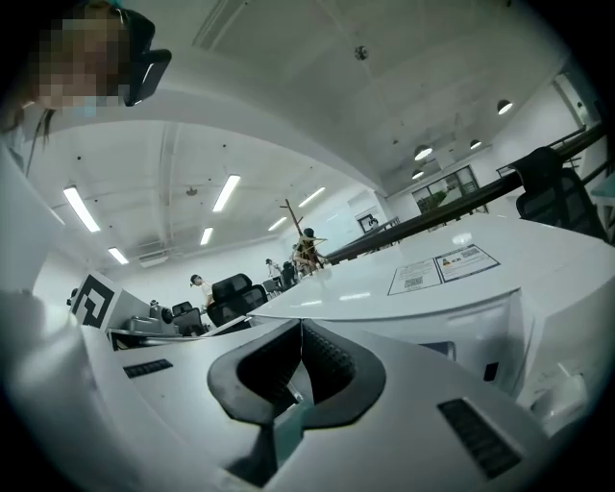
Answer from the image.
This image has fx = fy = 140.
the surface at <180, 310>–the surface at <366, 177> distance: 429 cm
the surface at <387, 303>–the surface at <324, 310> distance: 7 cm
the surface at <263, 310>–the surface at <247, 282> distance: 107 cm
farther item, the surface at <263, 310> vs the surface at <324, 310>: The surface at <263, 310>
